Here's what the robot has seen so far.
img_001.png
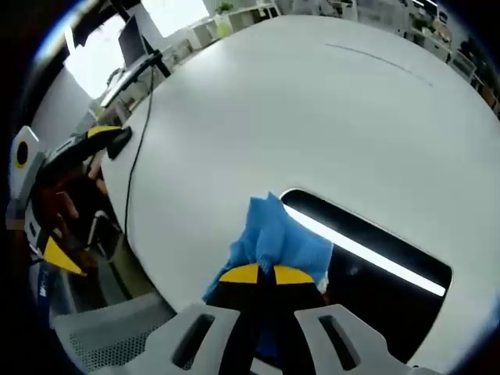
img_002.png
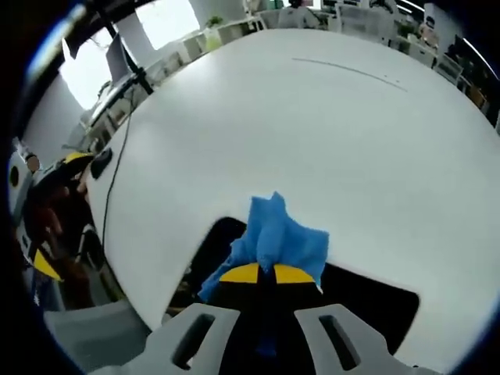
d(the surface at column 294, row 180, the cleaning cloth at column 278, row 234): 68 mm
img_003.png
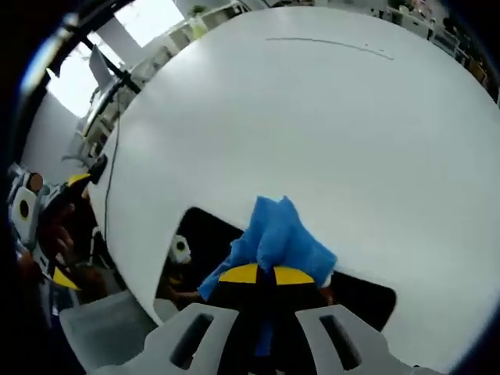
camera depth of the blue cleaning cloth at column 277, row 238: 111 mm
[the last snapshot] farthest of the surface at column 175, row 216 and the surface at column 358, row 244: The surface at column 175, row 216
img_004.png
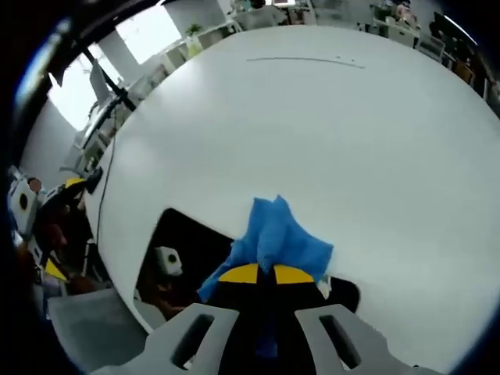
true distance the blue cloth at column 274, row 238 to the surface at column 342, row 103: 208 mm
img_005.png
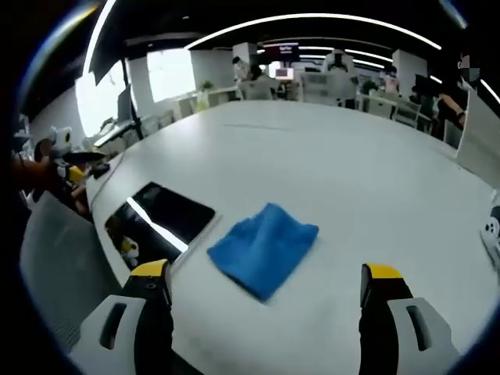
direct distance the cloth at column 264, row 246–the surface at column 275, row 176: 158 mm
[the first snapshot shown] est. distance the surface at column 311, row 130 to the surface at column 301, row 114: 31 mm
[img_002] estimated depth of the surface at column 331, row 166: 162 mm
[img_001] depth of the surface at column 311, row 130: 174 mm
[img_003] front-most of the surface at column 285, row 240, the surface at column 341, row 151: The surface at column 285, row 240
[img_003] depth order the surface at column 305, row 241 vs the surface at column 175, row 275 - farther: The surface at column 175, row 275
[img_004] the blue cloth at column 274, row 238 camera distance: 111 mm
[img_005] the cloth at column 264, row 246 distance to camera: 176 mm
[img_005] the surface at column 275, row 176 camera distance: 305 mm
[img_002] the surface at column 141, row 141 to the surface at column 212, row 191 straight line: 250 mm
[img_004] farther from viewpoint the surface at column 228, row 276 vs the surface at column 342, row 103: The surface at column 342, row 103
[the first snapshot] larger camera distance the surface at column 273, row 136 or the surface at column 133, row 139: The surface at column 133, row 139
